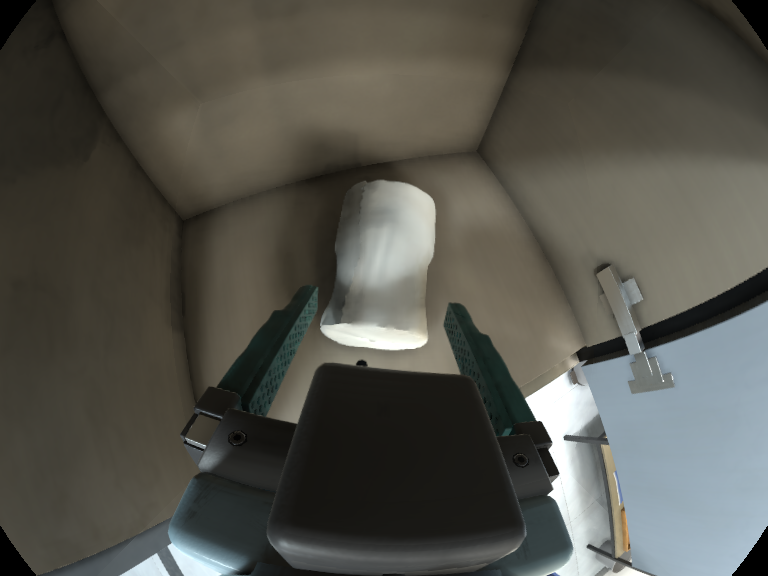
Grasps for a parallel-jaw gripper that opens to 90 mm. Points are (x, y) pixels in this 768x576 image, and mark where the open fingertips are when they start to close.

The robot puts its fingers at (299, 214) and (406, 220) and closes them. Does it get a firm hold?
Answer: No

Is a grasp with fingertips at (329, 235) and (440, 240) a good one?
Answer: Yes

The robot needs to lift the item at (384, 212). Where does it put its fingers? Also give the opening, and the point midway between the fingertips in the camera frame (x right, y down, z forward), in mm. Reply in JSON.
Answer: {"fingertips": [[323, 256], [440, 273]], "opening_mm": 90, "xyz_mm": [-1, -18, 203]}

